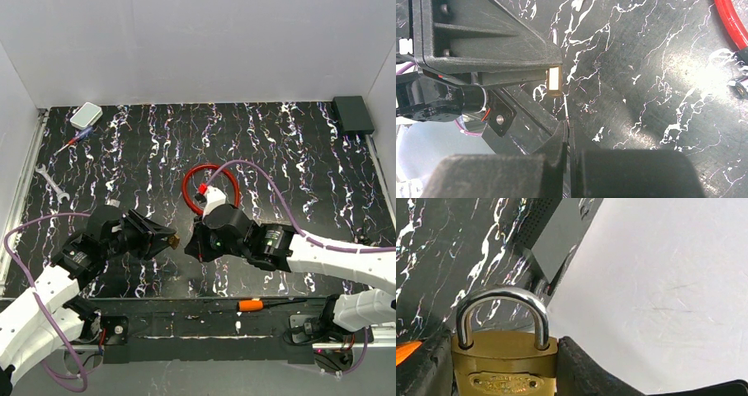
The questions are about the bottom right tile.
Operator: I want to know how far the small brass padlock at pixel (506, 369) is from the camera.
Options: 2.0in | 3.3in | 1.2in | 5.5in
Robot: 5.5in
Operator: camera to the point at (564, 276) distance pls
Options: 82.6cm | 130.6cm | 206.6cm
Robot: 82.6cm
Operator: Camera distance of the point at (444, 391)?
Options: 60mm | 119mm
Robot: 119mm
